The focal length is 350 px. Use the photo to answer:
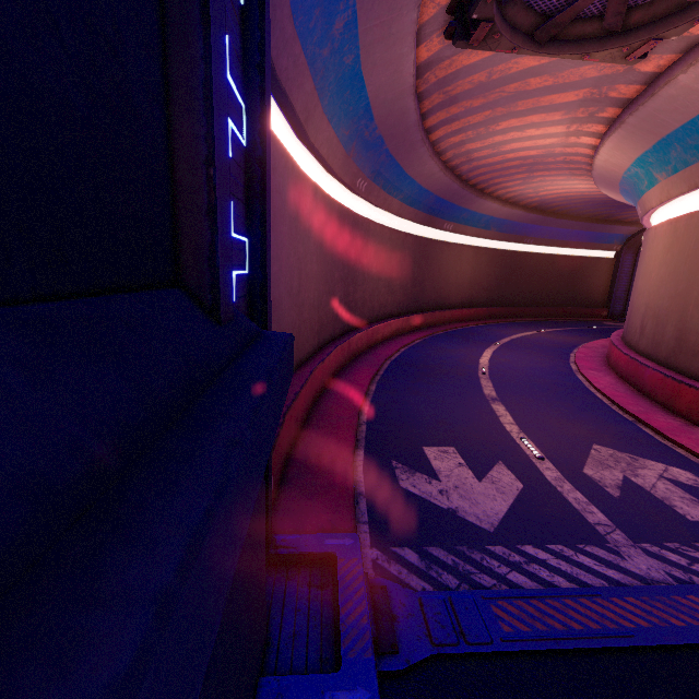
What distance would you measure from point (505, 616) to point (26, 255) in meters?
6.57

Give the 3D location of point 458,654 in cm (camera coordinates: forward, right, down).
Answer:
(452, 141, 395)

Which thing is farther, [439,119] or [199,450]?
[439,119]

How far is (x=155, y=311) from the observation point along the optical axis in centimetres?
189

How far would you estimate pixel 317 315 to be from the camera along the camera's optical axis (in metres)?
14.1

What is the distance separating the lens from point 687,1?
8.24m

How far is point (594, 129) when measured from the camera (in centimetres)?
1633

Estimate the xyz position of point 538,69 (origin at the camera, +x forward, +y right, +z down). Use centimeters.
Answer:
(1249, 677, -1001)

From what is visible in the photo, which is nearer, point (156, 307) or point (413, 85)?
point (156, 307)

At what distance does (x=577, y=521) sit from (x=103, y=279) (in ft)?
29.3

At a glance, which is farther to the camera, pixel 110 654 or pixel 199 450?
pixel 199 450

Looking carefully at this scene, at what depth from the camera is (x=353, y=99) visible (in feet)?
36.8

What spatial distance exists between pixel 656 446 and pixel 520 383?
5920 mm

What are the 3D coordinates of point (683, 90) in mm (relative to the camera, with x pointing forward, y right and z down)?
(11070, 10569, -8216)

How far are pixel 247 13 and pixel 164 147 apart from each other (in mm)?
3002

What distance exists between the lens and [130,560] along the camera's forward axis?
0.80 metres

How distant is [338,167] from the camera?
45.1 feet

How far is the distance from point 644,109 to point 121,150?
17.9m

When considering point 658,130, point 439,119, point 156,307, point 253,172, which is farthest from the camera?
point 439,119

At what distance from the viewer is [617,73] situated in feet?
39.9

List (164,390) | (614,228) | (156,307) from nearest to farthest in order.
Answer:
(164,390)
(156,307)
(614,228)

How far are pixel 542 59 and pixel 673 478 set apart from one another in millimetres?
13639

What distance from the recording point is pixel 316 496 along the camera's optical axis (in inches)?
290
